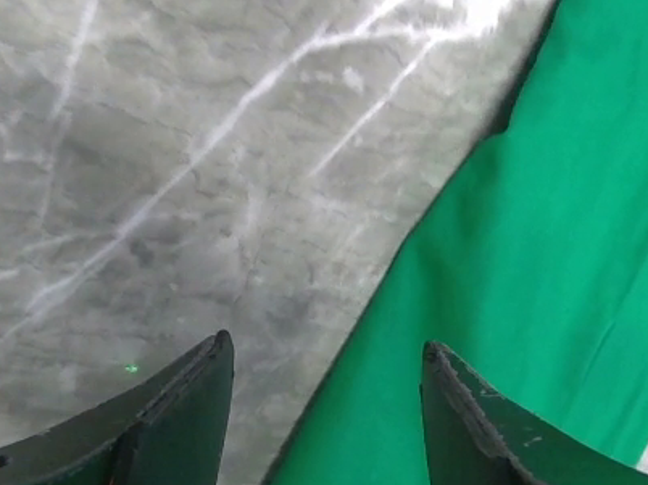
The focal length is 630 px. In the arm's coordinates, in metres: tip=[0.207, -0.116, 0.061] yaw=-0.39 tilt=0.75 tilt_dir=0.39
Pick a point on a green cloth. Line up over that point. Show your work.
Green cloth: at (581, 258)
Where the gripper would land: (235, 280)
Gap right in the image ≈ 0.151 m
Gap up in the image ≈ -0.018 m (measured in the arm's xy plane; from this camera angle, the point appears above the landing spot)
Image right, in the arm's axes = (cos(yaw), sin(yaw)) = (cos(-0.39), sin(-0.39)) = (0.925, -0.380)
Image up, in the arm's axes = (-sin(yaw), cos(yaw)) = (0.380, 0.925)
Move = gap right × image right + gap up × image up = 0.151 × (0.925, -0.380) + (-0.018) × (0.380, 0.925) = (0.133, -0.074) m
Target = tip + move = (0.207, -0.116) + (0.133, -0.074) = (0.340, -0.190) m
Length of the move = √(0.133² + (-0.074)²) = 0.152 m
Lined up before the move (within 0.02 m)? 0.152 ≥ 0.02, so no
